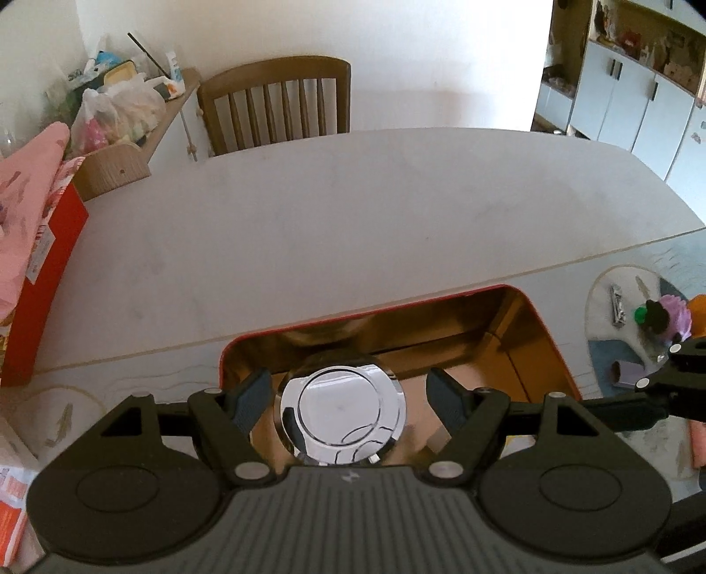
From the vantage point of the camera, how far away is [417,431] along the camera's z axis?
19.3cm

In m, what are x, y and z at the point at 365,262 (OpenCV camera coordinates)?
(0.014, -0.028, 0.289)

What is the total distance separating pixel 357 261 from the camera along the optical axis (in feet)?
0.948

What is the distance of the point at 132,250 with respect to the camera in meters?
0.314

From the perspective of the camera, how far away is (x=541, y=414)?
0.272 feet

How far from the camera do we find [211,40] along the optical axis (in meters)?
0.700

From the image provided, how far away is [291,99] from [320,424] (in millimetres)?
989

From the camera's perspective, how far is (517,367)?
20.0cm

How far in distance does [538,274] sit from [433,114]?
103.9 centimetres

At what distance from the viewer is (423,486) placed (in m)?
0.052

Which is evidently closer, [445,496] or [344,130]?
[445,496]

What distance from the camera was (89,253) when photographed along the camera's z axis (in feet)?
1.041

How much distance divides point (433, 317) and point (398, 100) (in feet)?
3.523

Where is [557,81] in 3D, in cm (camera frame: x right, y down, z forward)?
(178.7, -182.4, 197.1)

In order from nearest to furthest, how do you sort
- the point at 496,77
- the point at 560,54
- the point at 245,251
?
the point at 245,251 < the point at 496,77 < the point at 560,54

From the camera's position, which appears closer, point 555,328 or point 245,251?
point 555,328

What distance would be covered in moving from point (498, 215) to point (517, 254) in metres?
0.059
